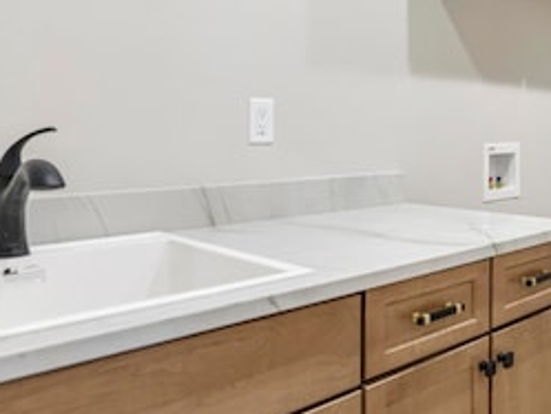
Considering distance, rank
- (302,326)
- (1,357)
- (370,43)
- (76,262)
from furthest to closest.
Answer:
(370,43) > (76,262) > (302,326) > (1,357)

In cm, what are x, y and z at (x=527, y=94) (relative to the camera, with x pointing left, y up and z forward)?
(-100, 45, 228)

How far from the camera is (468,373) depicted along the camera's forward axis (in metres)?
1.22

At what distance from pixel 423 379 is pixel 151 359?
1.75ft

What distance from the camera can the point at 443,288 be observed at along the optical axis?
1.17 m

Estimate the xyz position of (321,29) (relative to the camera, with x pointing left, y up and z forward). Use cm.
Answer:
(-14, 49, 170)

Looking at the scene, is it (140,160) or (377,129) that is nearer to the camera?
(140,160)

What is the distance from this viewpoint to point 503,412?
1293 mm

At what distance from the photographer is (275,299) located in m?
0.93

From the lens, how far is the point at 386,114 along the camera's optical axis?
1856mm

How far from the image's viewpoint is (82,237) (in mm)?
1401

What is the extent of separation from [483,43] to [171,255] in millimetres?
1369

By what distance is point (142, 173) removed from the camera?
148 cm

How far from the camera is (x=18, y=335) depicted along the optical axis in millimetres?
788

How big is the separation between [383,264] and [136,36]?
0.77 m

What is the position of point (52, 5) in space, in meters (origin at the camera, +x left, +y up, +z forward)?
(0.42, 0.41, 1.36)

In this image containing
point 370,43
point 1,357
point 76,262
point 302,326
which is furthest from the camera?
point 370,43

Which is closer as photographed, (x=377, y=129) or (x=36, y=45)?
(x=36, y=45)

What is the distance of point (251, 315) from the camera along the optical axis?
3.01ft

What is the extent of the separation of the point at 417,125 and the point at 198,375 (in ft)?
4.19

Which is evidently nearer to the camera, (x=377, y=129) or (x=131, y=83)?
(x=131, y=83)

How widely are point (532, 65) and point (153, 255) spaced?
5.51 feet

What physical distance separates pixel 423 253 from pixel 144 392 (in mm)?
549
